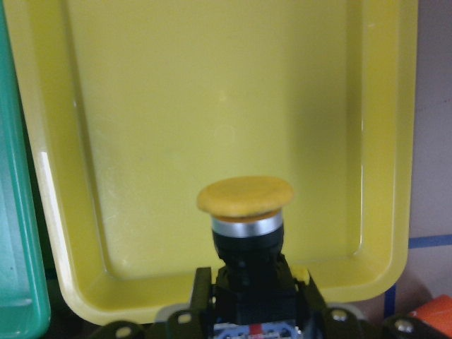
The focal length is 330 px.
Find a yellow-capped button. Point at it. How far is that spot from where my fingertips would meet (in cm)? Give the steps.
Where the fingertips would meet: at (251, 287), depth ≈ 16.0 cm
Yellow-capped button: at (241, 197), depth ≈ 13.3 cm
Forward = object depth - fingertip depth = 13.3 - 16.0 = -2.7 cm
Right of the fingertips ≈ -0.6 cm
Down from the fingertips ≈ -4.6 cm
Straight-line distance = √(forward² + right² + down²) = √((-2.7)² + (-0.6)² + (-4.6)²) = 5.4 cm
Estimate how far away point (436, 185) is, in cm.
27.4
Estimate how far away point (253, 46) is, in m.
0.24
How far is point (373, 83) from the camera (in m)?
0.24
